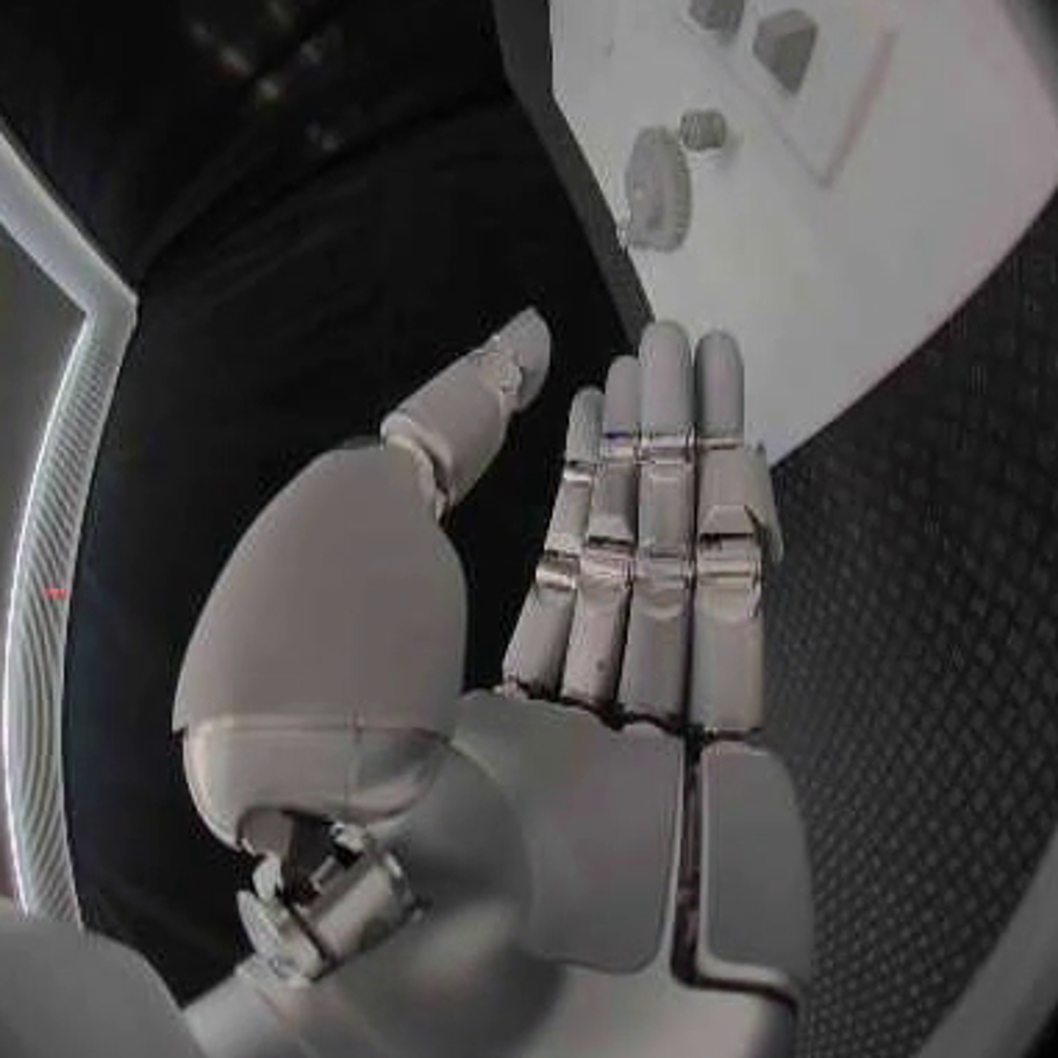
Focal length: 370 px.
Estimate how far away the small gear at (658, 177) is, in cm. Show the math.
Real span ≈ 5.9 cm
Edge pixels: (658, 129), (658, 248)
Span in the image = 248 - 129 = 119 px
Depth = focal length × real span / span in the image = 370 × 5.9 / 119 = 18.3 cm
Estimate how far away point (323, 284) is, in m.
1.052
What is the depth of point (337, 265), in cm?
106.2
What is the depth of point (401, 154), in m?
1.170
